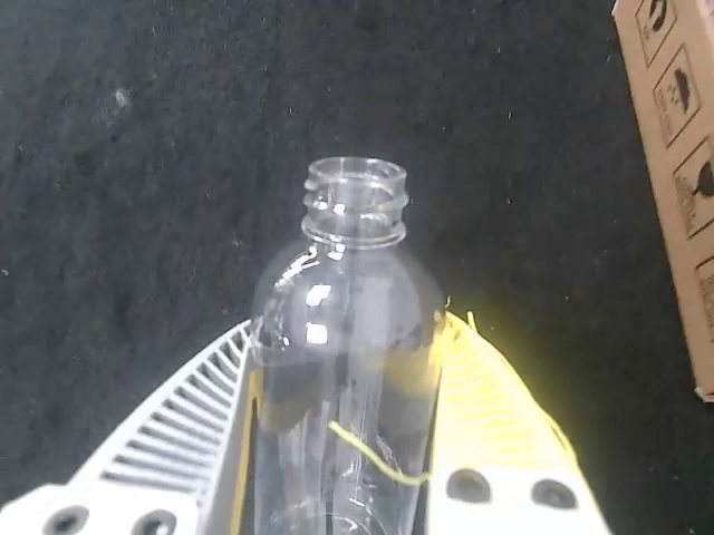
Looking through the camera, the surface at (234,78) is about 227 millimetres away.
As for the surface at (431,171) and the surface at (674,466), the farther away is the surface at (431,171).
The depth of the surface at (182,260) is 202 millimetres.
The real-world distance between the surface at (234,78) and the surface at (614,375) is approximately 190 millimetres.
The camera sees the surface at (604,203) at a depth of 181 millimetres.
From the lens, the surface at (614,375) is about 162 millimetres away.
